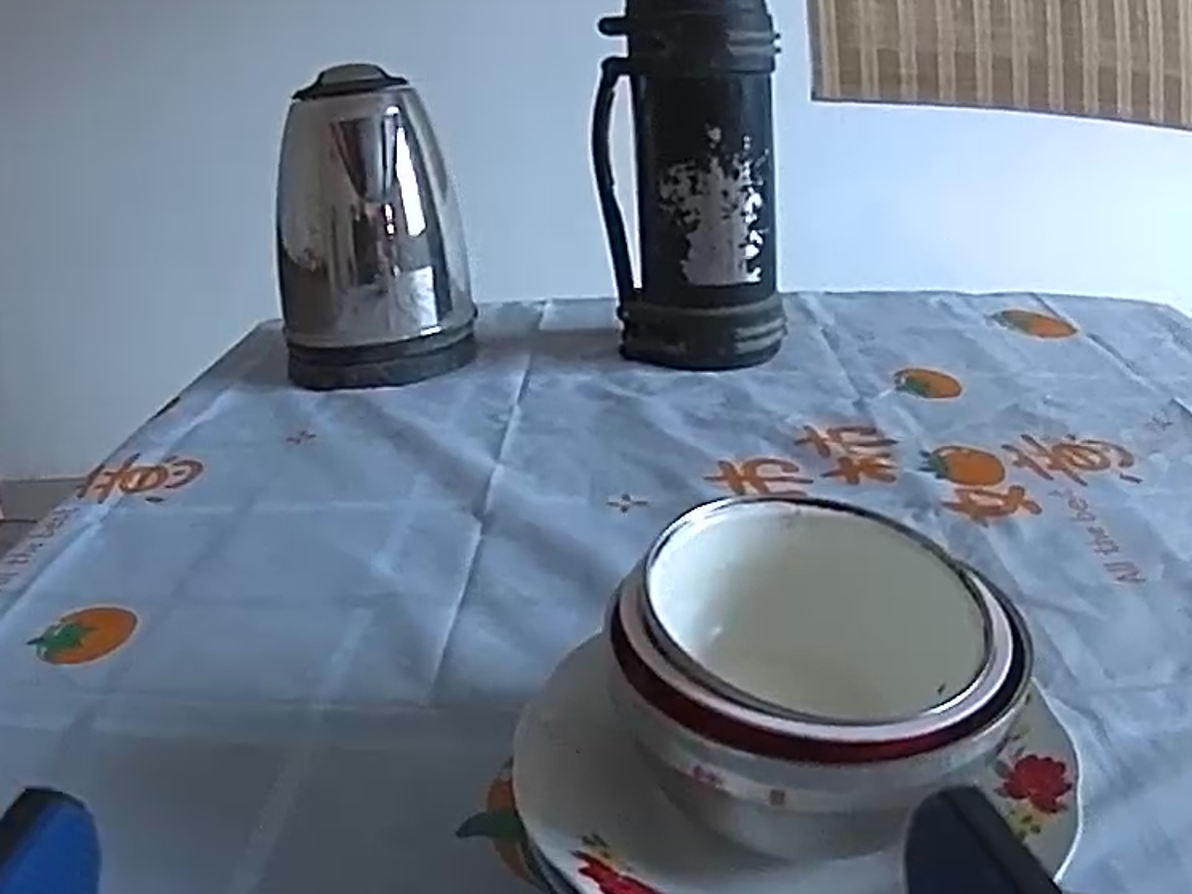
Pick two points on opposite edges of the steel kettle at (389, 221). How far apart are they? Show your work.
Actual span ~ 14.5 cm
Endpoints: (275, 238), (456, 212)
Span in pixels = sqrt((456 - 275)**2 + (238 - 212)**2) = 183 px
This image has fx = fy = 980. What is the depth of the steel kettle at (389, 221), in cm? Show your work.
Depth = focal length * actual span / span in pixels = 980 * 14.5 / 183 = 77.7 cm
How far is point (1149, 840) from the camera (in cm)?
27.0
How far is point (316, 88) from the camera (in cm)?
69.0
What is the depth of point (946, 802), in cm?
10.2
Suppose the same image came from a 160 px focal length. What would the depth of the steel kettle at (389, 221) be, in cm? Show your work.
Depth = focal length * actual span / span in pixels = 160 * 14.5 / 183 = 12.7 cm
